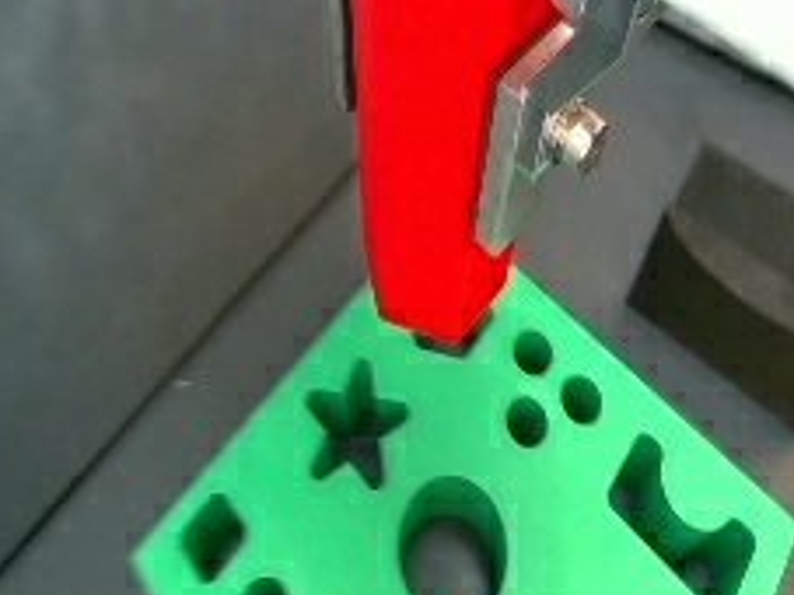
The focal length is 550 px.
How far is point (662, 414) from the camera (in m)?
0.287
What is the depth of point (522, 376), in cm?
30.0
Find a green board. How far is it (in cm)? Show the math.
Position in the image: (631, 558)
Edges: (194, 484), (753, 484)
Apparent size = 753 - 194 = 559 px
Real size ≈ 28.1 cm
Depth = focal length * real size / apparent size = 550 * 28.1 / 559 = 27.6 cm
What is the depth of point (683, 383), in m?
0.348
